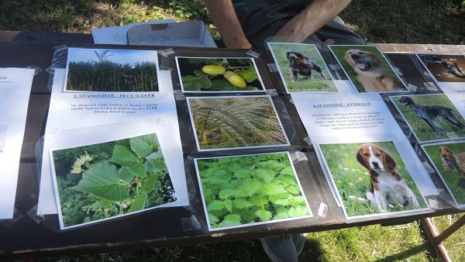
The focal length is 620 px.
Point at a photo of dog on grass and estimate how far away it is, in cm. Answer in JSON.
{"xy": [371, 178], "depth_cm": 86.6}
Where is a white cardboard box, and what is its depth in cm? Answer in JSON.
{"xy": [171, 35], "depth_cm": 123.1}
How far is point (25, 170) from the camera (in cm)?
77.2
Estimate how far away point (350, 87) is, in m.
1.009
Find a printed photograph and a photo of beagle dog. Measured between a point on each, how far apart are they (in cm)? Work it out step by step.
Printed photograph: pixel (110, 180), depth ≈ 77.5 cm
Photo of beagle dog: pixel (384, 179), depth ≈ 87.0 cm
Difference across the image ≈ 36.7 cm
Depth difference = 87.0 - 77.5 = 9.5 cm
Distance = √(difference across the image² + depth difference²) = √(36.7² + 9.5²) = 37.9 cm
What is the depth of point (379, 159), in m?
0.893
